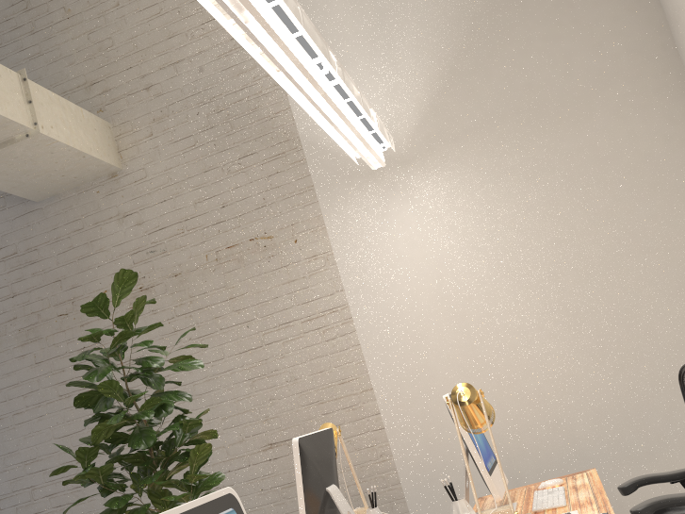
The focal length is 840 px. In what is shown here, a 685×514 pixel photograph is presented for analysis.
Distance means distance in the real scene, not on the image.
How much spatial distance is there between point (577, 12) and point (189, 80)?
2.17 meters

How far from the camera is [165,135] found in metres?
4.89

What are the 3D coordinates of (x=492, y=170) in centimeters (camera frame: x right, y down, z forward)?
(78, -45, 441)

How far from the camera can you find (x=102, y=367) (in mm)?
2208

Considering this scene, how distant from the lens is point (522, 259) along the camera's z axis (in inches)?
170

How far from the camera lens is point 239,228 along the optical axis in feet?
15.4

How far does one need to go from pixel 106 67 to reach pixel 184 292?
1.46 m

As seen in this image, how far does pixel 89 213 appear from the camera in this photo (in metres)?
4.95

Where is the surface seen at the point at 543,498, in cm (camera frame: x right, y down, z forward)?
(75, 90, 309)

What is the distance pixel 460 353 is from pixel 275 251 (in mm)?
1159

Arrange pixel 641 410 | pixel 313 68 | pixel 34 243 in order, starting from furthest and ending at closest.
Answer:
pixel 34 243
pixel 641 410
pixel 313 68

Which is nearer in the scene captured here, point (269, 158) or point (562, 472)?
point (562, 472)

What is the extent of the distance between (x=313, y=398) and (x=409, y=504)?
0.75 metres

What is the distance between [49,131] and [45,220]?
3.10 feet

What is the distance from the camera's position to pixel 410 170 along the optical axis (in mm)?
4513

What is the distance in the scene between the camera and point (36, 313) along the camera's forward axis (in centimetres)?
496

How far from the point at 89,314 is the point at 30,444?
2.97m

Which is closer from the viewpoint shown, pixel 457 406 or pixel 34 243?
pixel 457 406

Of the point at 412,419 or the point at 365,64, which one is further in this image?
the point at 365,64

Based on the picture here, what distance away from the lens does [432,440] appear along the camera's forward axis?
4.31 meters

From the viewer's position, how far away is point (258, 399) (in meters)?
4.56

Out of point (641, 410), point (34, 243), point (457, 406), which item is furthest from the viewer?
point (34, 243)

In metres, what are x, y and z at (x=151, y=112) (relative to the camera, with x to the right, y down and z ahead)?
(-1.12, -0.84, 4.93)
